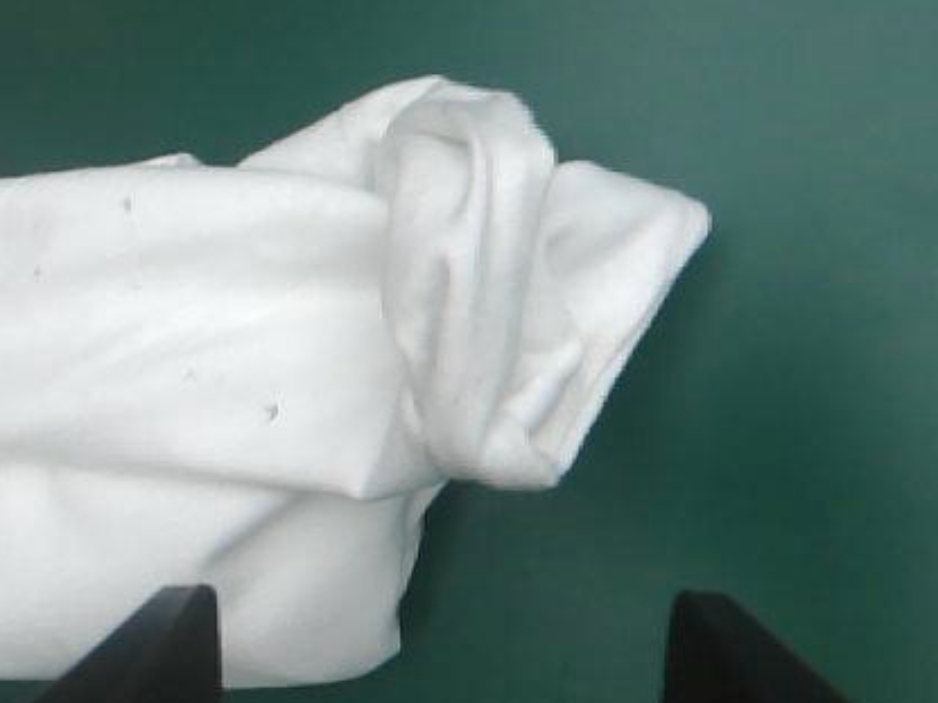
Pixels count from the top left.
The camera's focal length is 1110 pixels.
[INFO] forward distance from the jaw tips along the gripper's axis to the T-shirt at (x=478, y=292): 54mm.
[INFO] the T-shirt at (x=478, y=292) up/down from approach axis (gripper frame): 27mm up.
